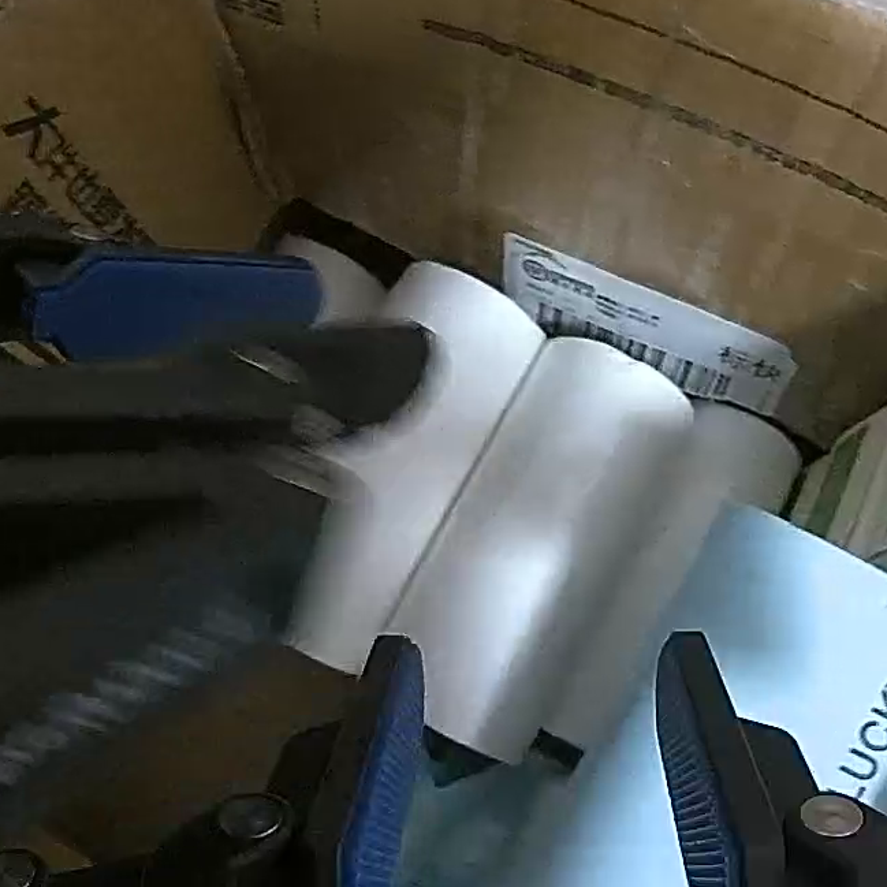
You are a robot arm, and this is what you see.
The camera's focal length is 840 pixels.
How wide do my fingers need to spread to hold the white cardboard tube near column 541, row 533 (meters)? about 0.041 m
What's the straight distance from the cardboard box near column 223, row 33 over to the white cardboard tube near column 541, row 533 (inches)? about 5.5 in
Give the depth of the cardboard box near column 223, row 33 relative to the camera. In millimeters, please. about 173 mm
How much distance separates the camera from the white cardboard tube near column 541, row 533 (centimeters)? about 19.1 cm
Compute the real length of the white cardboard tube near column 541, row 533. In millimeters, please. about 98 mm
